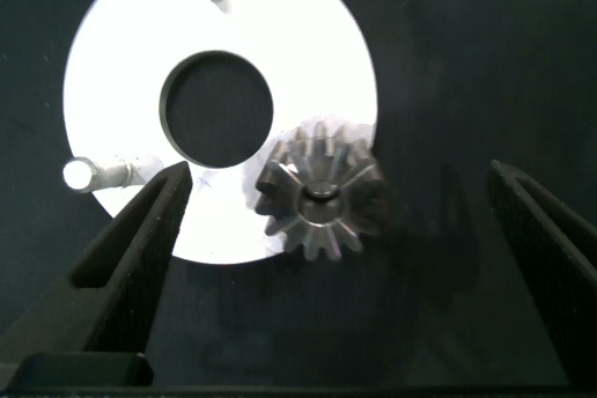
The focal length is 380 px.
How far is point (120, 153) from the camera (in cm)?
17.0
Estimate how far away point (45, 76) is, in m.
0.173
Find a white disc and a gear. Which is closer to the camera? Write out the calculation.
White disc: pixel (153, 23), depth ≈ 16.2 cm
Gear: pixel (319, 184), depth ≈ 11.8 cm
Comparison: 11.8 < 16.2
Closer: gear
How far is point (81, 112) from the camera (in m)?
0.169
